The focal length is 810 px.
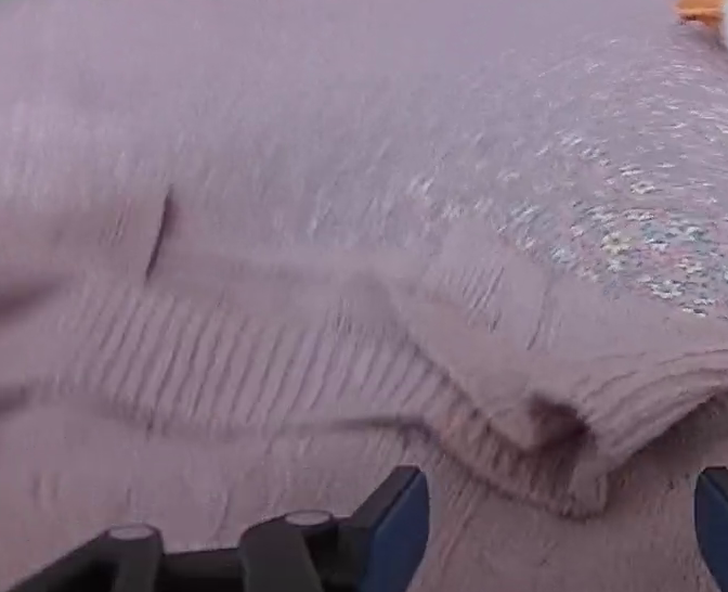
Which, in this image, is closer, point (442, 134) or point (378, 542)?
point (378, 542)

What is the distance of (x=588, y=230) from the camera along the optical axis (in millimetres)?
336

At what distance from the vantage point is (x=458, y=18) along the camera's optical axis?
2.293ft

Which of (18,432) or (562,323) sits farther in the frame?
(562,323)

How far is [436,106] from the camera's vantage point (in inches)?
19.65

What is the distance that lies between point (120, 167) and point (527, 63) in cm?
30.3

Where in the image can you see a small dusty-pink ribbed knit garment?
(290, 360)

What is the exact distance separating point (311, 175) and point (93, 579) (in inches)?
13.98

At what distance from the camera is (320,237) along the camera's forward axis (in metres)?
0.364

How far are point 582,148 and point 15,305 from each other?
0.296 m

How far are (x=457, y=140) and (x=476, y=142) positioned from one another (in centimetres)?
1.2

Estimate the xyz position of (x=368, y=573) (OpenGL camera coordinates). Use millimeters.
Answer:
(0, -34, -95)

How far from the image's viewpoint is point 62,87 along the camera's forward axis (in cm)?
62.5

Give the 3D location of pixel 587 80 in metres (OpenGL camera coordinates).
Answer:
(0.150, 0.150, -0.527)

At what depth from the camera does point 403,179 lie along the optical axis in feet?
1.337

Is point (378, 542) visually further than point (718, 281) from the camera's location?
No

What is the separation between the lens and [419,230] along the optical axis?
35.9 cm

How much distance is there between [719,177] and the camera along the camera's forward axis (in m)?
0.376
